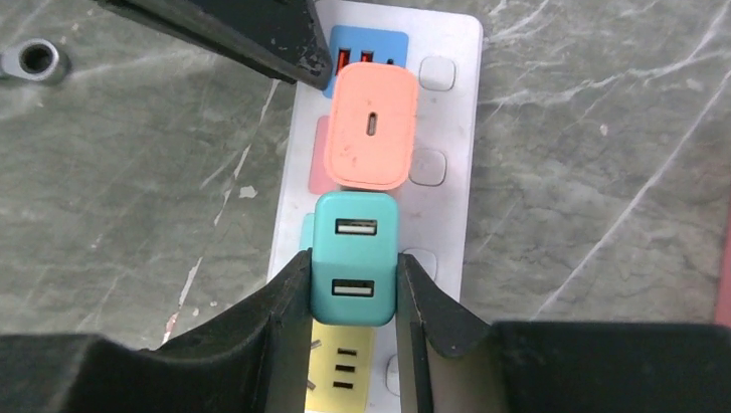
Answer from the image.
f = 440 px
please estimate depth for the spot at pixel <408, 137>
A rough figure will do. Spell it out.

one hundred thirty-six millimetres

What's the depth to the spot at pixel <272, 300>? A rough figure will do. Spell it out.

ninety-nine millimetres

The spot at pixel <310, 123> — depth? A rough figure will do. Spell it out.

one hundred eighty-seven millimetres

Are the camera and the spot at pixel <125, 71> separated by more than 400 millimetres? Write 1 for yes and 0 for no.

0

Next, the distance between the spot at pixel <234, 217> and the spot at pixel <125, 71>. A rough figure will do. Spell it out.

ninety-five millimetres

